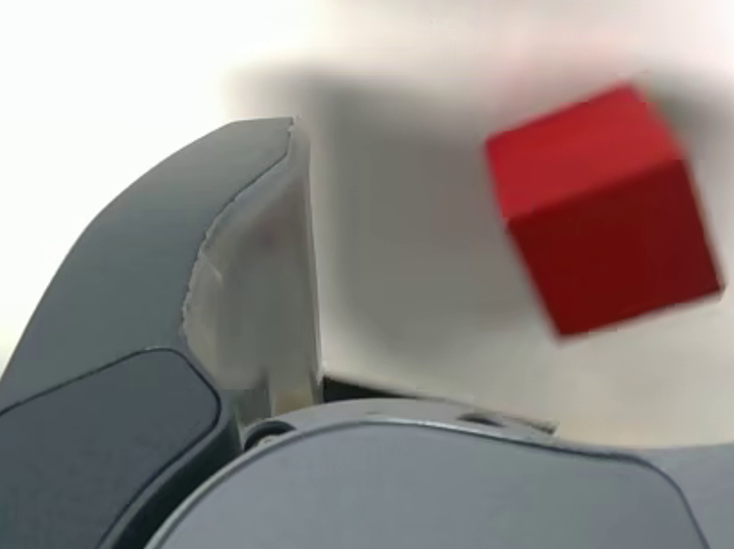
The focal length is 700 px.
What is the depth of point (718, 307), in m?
0.21
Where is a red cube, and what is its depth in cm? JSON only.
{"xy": [602, 209], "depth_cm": 14.8}
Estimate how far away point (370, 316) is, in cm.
22.4
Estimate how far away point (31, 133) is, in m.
0.20
